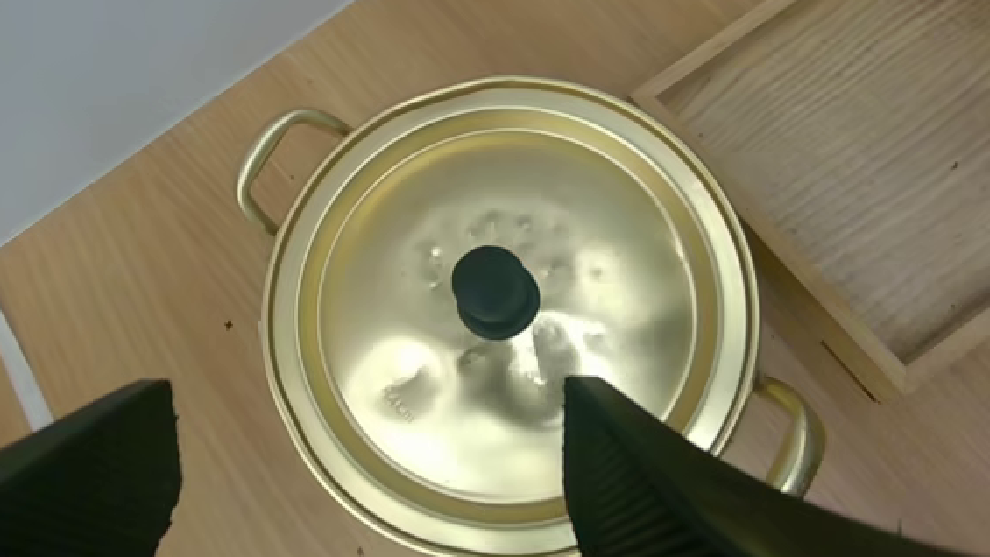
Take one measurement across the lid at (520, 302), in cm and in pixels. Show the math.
True span ≈ 17.0 cm
Edge pixels: (306, 460), (703, 168)
Apparent span = √((703 - 306)² + (460 - 168)²) = 493 px
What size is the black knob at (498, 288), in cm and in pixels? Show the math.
True span ≈ 2.5 cm
Edge pixels: (458, 309), (530, 273)
Apparent span = √((530 - 458)² + (309 - 273)²) = 80 px
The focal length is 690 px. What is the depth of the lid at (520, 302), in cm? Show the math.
Depth = focal length × true span / apparent span = 690 × 17.0 / 493 = 23.8 cm
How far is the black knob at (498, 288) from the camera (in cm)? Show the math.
Depth = focal length × true span / apparent span = 690 × 2.5 / 80 = 21.6 cm
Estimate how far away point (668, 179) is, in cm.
23.9
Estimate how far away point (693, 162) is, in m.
0.239
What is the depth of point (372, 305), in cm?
24.6
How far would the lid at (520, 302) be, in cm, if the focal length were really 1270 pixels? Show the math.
Depth = focal length × true span / apparent span = 1270 × 17.0 / 493 = 43.8 cm
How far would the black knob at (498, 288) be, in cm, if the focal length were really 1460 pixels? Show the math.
Depth = focal length × true span / apparent span = 1460 × 2.5 / 80 = 45.6 cm
